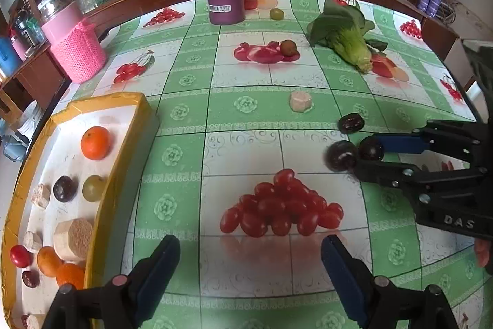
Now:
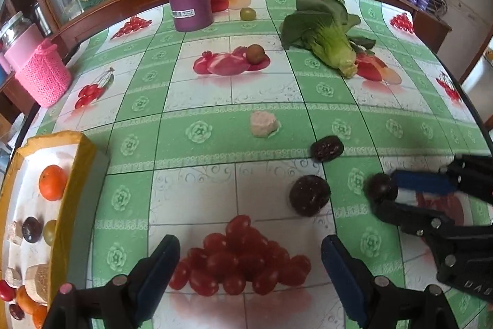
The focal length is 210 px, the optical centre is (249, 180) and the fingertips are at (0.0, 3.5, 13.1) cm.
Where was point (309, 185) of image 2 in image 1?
[341, 145]
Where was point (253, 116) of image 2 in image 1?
[293, 93]
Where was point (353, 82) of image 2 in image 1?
[368, 77]
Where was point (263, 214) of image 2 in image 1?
[303, 169]
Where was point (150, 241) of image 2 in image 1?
[203, 190]
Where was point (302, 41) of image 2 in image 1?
[326, 40]
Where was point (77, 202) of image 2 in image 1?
[131, 155]
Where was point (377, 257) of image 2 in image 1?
[394, 211]
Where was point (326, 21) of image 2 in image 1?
[347, 24]
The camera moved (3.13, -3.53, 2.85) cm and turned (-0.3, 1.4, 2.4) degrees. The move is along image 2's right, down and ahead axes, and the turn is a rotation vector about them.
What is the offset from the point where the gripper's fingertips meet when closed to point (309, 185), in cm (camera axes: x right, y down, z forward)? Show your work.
Same point in image 1: (341, 145)
Lens distortion: too large to triangulate
Estimated depth ~ 13.0 cm
Right of the camera = (x - centre x) * depth / focal length = (309 - 249) * 13.0 / 210 = 3.7 cm
Down from the camera = (y - centre y) * depth / focal length = (185 - 180) * 13.0 / 210 = 0.3 cm
From the fingertips = (right, down, depth) - fingertips = (3.7, 0.3, 13.0) - (0.0, 3.5, 13.1) = (3.7, -3.2, -0.1) cm
Between the fingers? no
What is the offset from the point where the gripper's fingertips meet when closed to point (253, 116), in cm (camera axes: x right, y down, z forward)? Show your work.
Same point in image 1: (293, 93)
Lens distortion: too large to triangulate
Estimated depth ~ 15.9 cm
Right of the camera ~ 0.3 cm
Down from the camera ~ -5.0 cm
From the fingertips = (right, down, depth) - fingertips = (0.3, -5.0, 15.9) - (0.0, 3.5, 13.1) = (0.3, -8.5, 2.8) cm
Between the fingers? no
